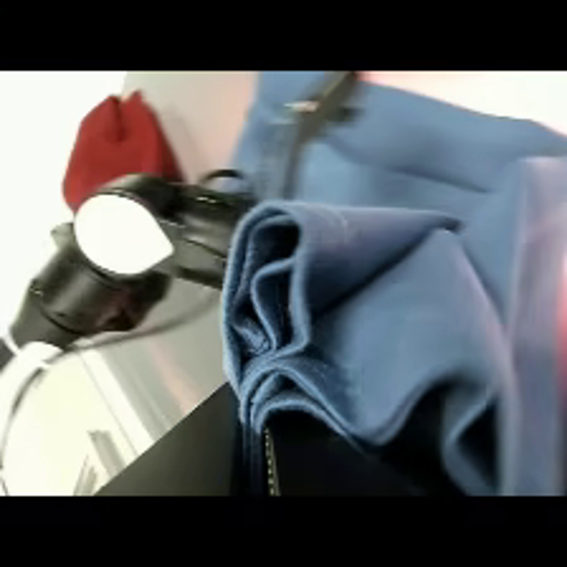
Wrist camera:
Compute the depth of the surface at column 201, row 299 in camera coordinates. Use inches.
approx. 27 in
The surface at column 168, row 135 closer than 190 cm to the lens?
yes
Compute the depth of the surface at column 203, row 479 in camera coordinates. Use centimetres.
approx. 13 cm
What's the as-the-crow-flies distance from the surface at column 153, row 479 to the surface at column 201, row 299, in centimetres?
approx. 57 cm
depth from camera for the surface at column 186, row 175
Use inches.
approx. 30 in
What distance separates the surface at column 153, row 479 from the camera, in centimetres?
approx. 13 cm
